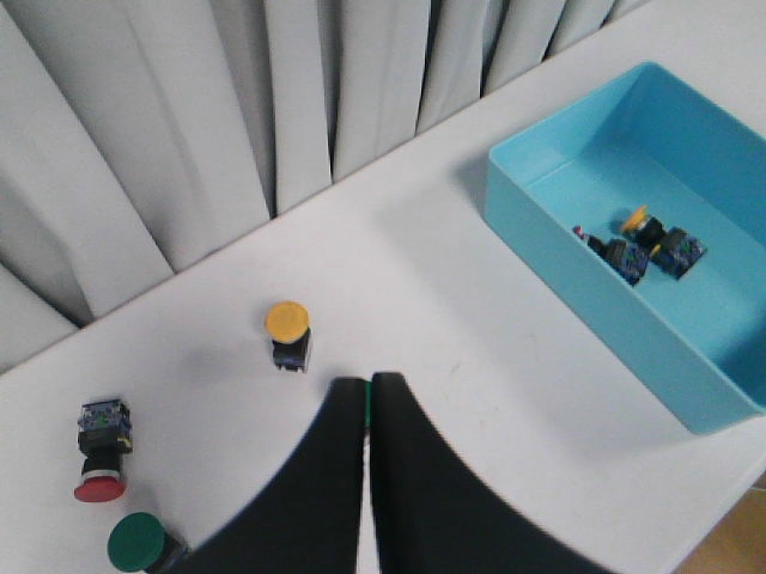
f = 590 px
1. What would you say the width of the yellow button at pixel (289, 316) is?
4 cm
